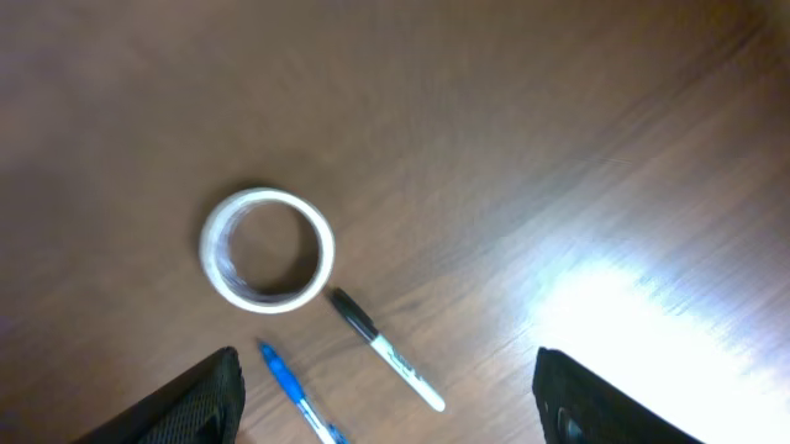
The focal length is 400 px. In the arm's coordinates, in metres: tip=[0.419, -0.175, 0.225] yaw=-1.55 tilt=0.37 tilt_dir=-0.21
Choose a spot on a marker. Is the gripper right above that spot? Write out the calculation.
Marker: at (352, 313)
Going straight down, the gripper lands at: (368, 244)
Gap right in the picture ≈ -0.013 m
Gap up in the picture ≈ -0.055 m
Picture right, in the arm's axes = (cos(yaw), sin(yaw)) = (cos(-1.55), sin(-1.55)) = (0.021, -1.000)
Picture up, in the arm's axes = (-sin(yaw), cos(yaw)) = (1.000, 0.021)
Move = gap right · picture right + gap up · picture up = -0.013 · (0.021, -1.000) + (-0.055) · (1.000, 0.021) = (-0.055, 0.012) m
Target = tip + move = (0.419, -0.175) + (-0.055, 0.012) = (0.364, -0.163) m
Distance to move = √((-0.055)² + 0.012²) = 0.056 m
Lined up (within 0.02 m)? 0.056 ≥ 0.02, so no
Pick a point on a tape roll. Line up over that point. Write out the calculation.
Tape roll: at (259, 302)
Going straight down, the gripper lands at: (368, 244)
Gap right in the picture ≈ -0.081 m
Gap up in the picture ≈ -0.040 m
Picture right, in the arm's axes = (cos(yaw), sin(yaw)) = (cos(-1.55), sin(-1.55)) = (0.021, -1.000)
Picture up, in the arm's axes = (-sin(yaw), cos(yaw)) = (1.000, 0.021)
Move = gap right · picture right + gap up · picture up = -0.081 · (0.021, -1.000) + (-0.040) · (1.000, 0.021) = (-0.042, 0.080) m
Target = tip + move = (0.419, -0.175) + (-0.042, 0.080) = (0.377, -0.095) m
Distance to move = √((-0.042)² + 0.080²) = 0.090 m
Lined up to begin with (within 0.02 m)? 0.090 ≥ 0.02, so no
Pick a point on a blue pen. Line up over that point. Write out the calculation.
Blue pen: at (275, 365)
Going straight down, the gripper lands at: (368, 244)
Gap right in the picture ≈ -0.073 m
Gap up in the picture ≈ -0.096 m
Picture right, in the arm's axes = (cos(yaw), sin(yaw)) = (cos(-1.55), sin(-1.55)) = (0.021, -1.000)
Picture up, in the arm's axes = (-sin(yaw), cos(yaw)) = (1.000, 0.021)
Move = gap right · picture right + gap up · picture up = -0.073 · (0.021, -1.000) + (-0.096) · (1.000, 0.021) = (-0.098, 0.071) m
Target = tip + move = (0.419, -0.175) + (-0.098, 0.071) = (0.321, -0.104) m
Distance to move = √((-0.098)² + 0.071²) = 0.121 m
Lined up to begin with (within 0.02 m)? 0.121 ≥ 0.02, so no
